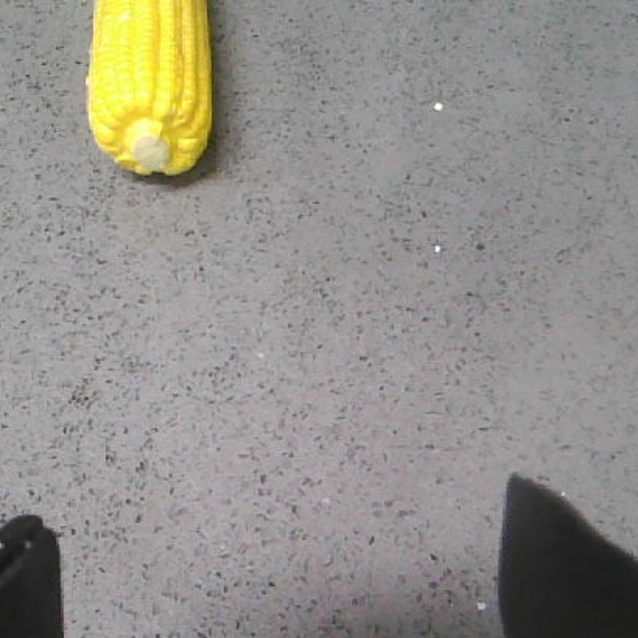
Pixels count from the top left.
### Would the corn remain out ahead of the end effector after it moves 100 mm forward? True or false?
True.

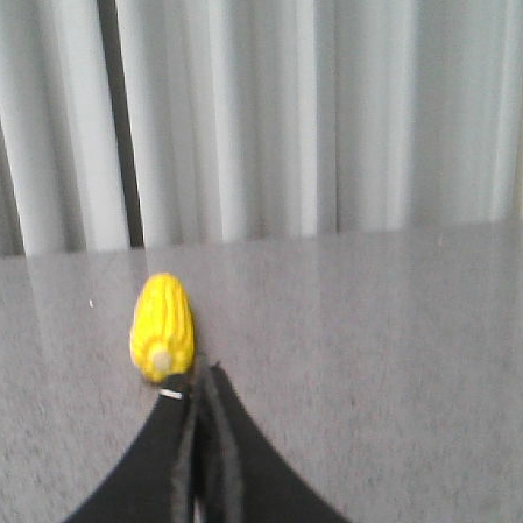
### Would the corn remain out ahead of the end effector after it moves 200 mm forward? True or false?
True.

